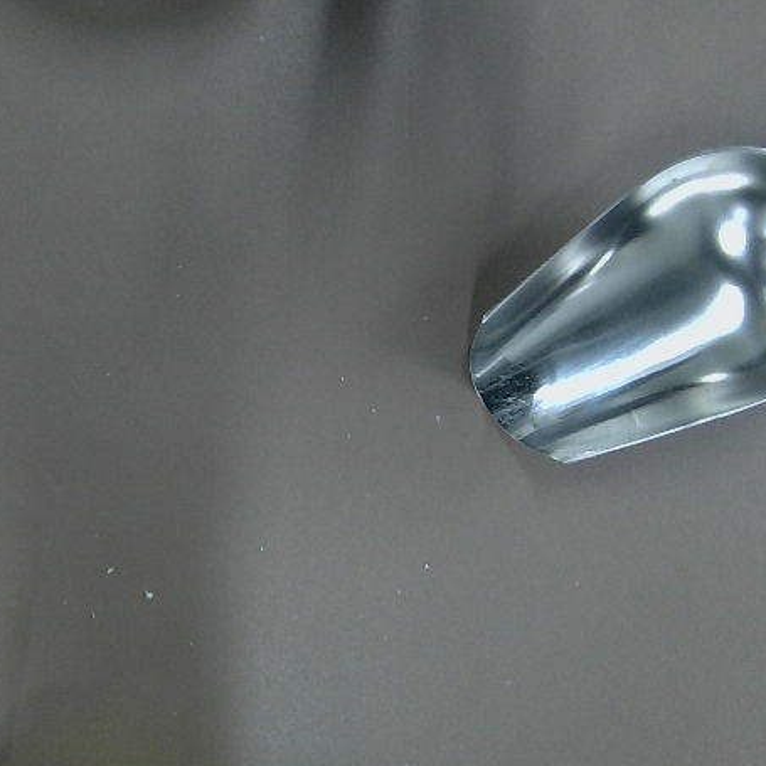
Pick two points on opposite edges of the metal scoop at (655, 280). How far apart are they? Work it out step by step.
Real size ≈ 9.3 cm
Opposite edges: (622, 198), (711, 418)
Size in pixels = √((711 − 622)² + (418 − 198)²) = 237 px
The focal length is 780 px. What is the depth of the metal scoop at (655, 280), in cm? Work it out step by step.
Depth = focal length × real size / size in pixels = 780 × 9.3 / 237 = 30.6 cm
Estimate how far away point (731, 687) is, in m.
0.328
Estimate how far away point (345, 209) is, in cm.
32.4
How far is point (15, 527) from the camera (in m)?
0.326
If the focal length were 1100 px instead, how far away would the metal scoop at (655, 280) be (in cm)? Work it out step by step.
Depth = focal length × real size / size in pixels = 1100 × 9.3 / 237 = 43.2 cm
